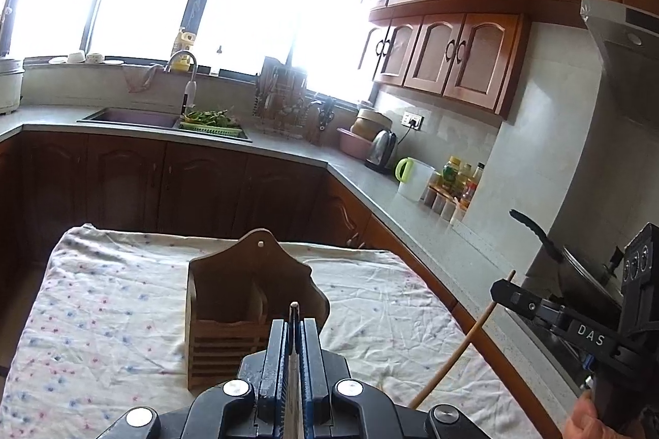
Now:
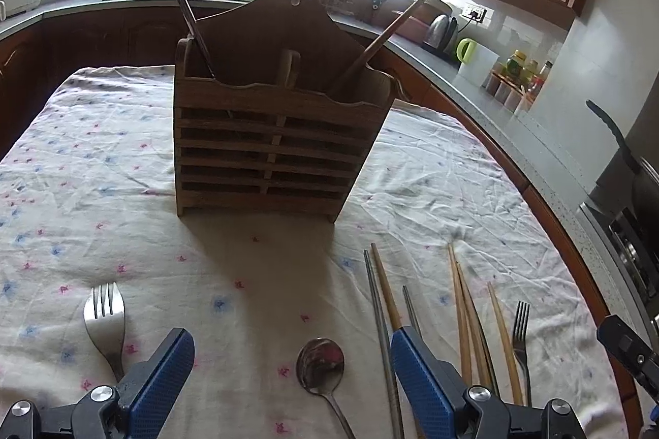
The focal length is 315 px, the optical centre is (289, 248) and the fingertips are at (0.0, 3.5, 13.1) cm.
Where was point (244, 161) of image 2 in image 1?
[233, 360]
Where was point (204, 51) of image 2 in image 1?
[199, 287]
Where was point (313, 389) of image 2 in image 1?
out of view
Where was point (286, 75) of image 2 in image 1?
[259, 314]
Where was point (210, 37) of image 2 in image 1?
[202, 274]
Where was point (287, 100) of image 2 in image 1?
[260, 329]
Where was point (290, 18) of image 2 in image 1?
[257, 255]
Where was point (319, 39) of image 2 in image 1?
[277, 270]
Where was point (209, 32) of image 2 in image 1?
[201, 271]
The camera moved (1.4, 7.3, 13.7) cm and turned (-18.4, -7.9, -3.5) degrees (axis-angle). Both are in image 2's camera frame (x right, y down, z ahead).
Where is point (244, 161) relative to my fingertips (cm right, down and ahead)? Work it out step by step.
Same point in image 1: (233, 360)
Lens distortion: too large to triangulate
Depth ≈ 21.6 cm
Right of the camera ≈ -3.2 cm
Down from the camera ≈ -6.2 cm
Offset = (right, down, depth) - fingertips = (-3.2, -6.2, 21.6) - (0.0, 3.5, 13.1) = (-3.2, -9.7, 8.5) cm
If I closed now, would that point be between the fingertips? no
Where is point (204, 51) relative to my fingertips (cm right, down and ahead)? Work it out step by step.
Same point in image 1: (199, 287)
Lens distortion: too large to triangulate
Depth ≈ 18.6 cm
Right of the camera ≈ -6.1 cm
Down from the camera ≈ -14.1 cm
Offset = (right, down, depth) - fingertips = (-6.1, -14.1, 18.6) - (0.0, 3.5, 13.1) = (-6.1, -17.6, 5.5) cm
If I closed now, would that point be between the fingertips? no
